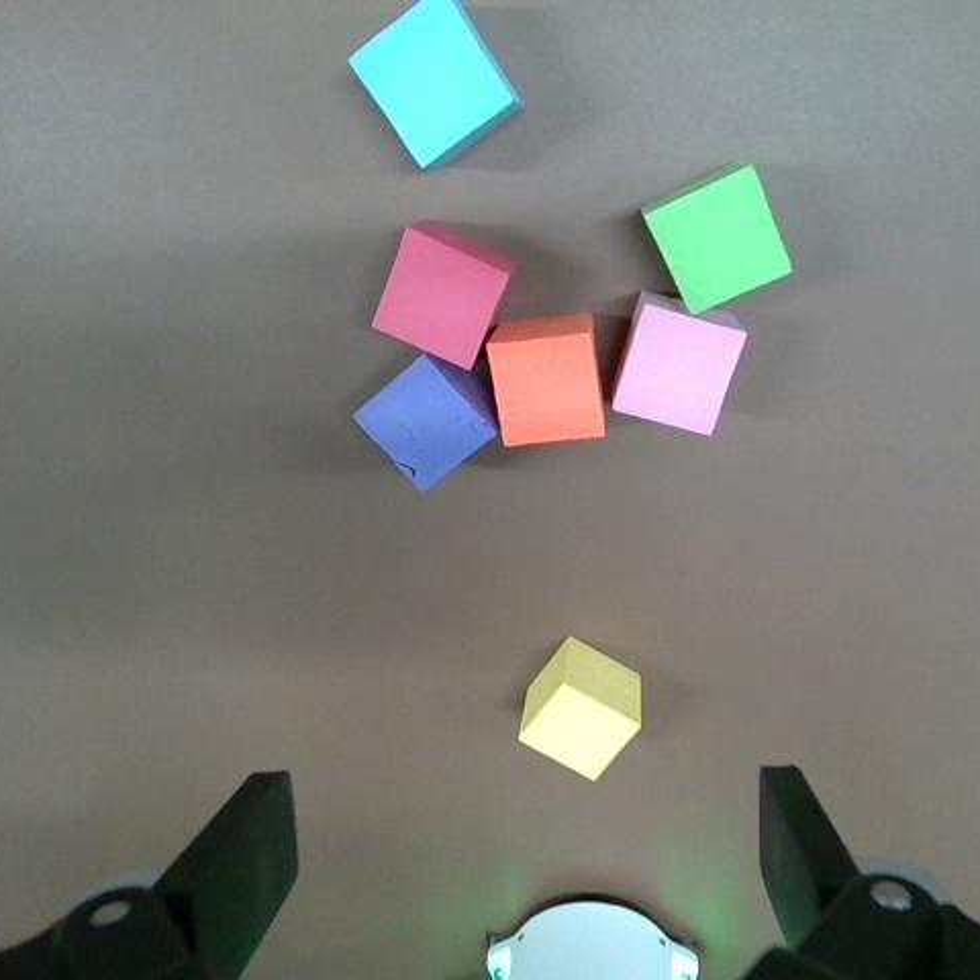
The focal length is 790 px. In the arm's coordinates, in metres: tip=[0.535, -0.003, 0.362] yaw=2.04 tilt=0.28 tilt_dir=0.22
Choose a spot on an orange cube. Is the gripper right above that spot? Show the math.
Orange cube: pixel (542, 358)
Spot straight below the gripper: (593, 393)
Offset right in the image ≈ -0.028 m
Offset up in the image ≈ 0.020 m
Image right, in the arm's axes = (cos(yaw), sin(yaw)) = (cos(2.04), sin(2.04)) = (-0.452, 0.892)
Image up, in the arm's axes = (-sin(yaw), cos(yaw)) = (-0.892, -0.452)
Move = offset right · image right + offset up · image up = -0.028 · (-0.452, 0.892) + 0.020 · (-0.892, -0.452) = (-0.005, -0.034) m
New position = tip + move = (0.535, -0.003) + (-0.005, -0.034) = (0.530, -0.037) m
Length of the move = √((-0.005)² + (-0.034)²) = 0.034 m
Lined up (within 0.02 m)? 0.034 ≥ 0.02, so no
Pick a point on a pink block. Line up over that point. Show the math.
Pink block: pixel (446, 284)
Spot straight below the gripper: (593, 393)
Offset right in the image ≈ -0.079 m
Offset up in the image ≈ 0.060 m
Image right, in the arm's axes = (cos(yaw), sin(yaw)) = (cos(2.04), sin(2.04)) = (-0.452, 0.892)
Image up, in the arm's axes = (-sin(yaw), cos(yaw)) = (-0.892, -0.452)
Move = offset right · image right + offset up · image up = -0.079 · (-0.452, 0.892) + 0.060 · (-0.892, -0.452) = (-0.018, -0.098) m
New position = tip + move = (0.535, -0.003) + (-0.018, -0.098) = (0.517, -0.101) m
Length of the move = √((-0.018)² + (-0.098)²) = 0.100 m
Lined up before the move (within 0.02 m)? 0.100 ≥ 0.02, so no
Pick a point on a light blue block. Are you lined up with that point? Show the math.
Light blue block: pixel (427, 70)
Spot straight below the gripper: (593, 393)
Offset right in the image ≈ -0.082 m
Offset up in the image ≈ 0.164 m
Image right, in the arm's axes = (cos(yaw), sin(yaw)) = (cos(2.04), sin(2.04)) = (-0.452, 0.892)
Image up, in the arm's axes = (-sin(yaw), cos(yaw)) = (-0.892, -0.452)
Move = offset right · image right + offset up · image up = -0.082 · (-0.452, 0.892) + 0.164 · (-0.892, -0.452) = (-0.109, -0.147) m
New position = tip + move = (0.535, -0.003) + (-0.109, -0.147) = (0.426, -0.150) m
Length of the move = √((-0.109)² + (-0.147)²) = 0.183 m
Lined up (within 0.02 m)? 0.183 ≥ 0.02, so no
